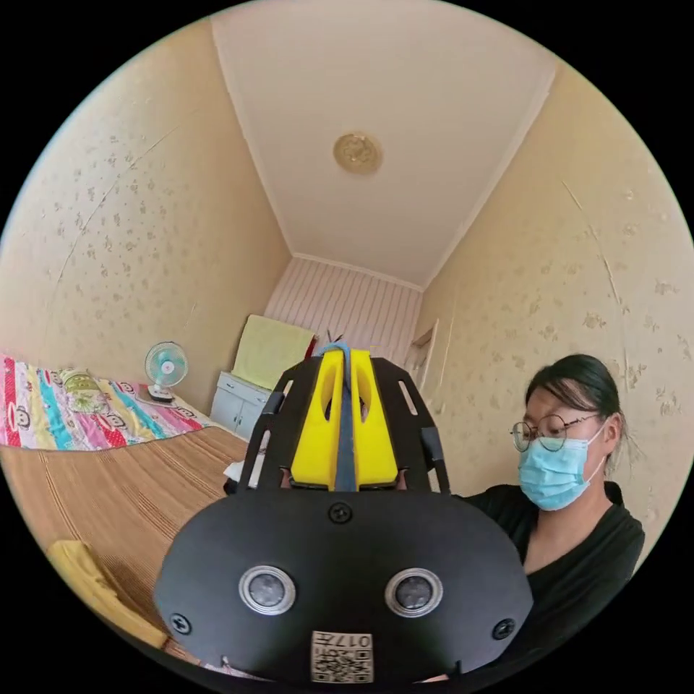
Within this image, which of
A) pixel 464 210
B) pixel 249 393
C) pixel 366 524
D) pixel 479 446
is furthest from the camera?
pixel 249 393

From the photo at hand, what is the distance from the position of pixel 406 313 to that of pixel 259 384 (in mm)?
2482

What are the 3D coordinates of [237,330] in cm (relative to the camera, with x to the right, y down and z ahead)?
(-163.5, -33.9, 264.3)

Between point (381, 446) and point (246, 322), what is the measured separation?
10.394 feet

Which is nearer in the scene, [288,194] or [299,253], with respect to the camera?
[288,194]

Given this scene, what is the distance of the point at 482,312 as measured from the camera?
1.26 metres

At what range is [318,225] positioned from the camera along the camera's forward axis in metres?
2.51

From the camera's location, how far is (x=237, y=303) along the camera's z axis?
2466 mm

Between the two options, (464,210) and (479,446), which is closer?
(479,446)

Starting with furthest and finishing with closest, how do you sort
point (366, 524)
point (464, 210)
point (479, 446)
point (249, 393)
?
point (249, 393), point (464, 210), point (479, 446), point (366, 524)

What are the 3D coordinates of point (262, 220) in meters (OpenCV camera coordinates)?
(-1.197, -1.787, 2.219)

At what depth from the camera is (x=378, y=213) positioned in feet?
6.79

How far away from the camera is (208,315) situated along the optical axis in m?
2.03

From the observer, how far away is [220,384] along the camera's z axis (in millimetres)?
2451

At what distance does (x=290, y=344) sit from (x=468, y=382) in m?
2.24

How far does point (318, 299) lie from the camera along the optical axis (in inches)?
126.35

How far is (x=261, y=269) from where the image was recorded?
2.69 meters

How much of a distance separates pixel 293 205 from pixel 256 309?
5.269 ft

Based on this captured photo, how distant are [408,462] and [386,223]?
2706 millimetres

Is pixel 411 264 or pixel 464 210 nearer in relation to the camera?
pixel 464 210

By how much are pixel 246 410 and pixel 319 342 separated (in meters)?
1.43

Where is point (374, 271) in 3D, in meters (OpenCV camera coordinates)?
(0.382, -1.382, 3.228)

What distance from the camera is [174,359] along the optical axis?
1.35m
